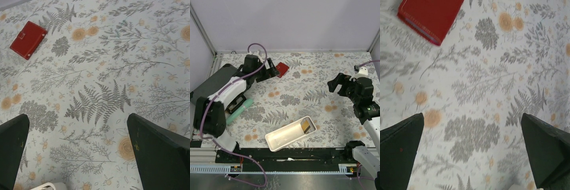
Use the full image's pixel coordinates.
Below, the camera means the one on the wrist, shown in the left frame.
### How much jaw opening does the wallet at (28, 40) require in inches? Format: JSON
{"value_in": 4.1}

